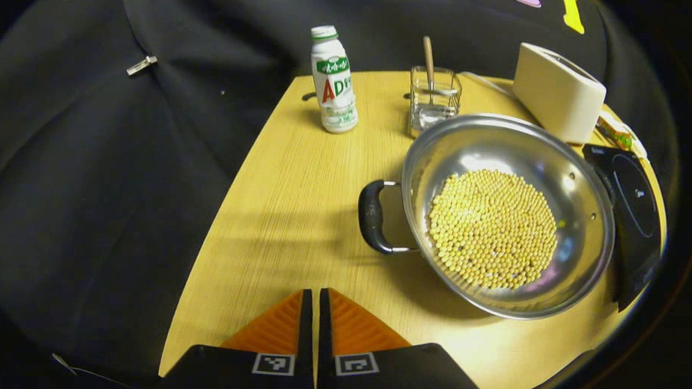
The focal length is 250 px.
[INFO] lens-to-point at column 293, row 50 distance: 21.6 in
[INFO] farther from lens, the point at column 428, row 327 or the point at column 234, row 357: The point at column 428, row 327
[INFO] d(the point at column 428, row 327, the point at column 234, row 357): 7.5 in
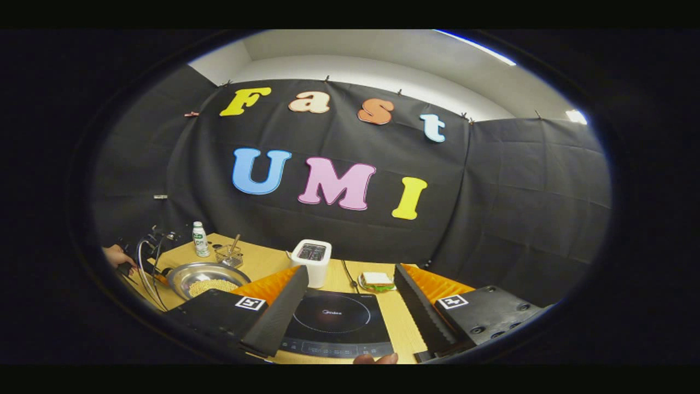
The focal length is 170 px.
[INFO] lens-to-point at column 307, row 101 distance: 25.8 in
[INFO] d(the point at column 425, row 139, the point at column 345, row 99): 19.5 in
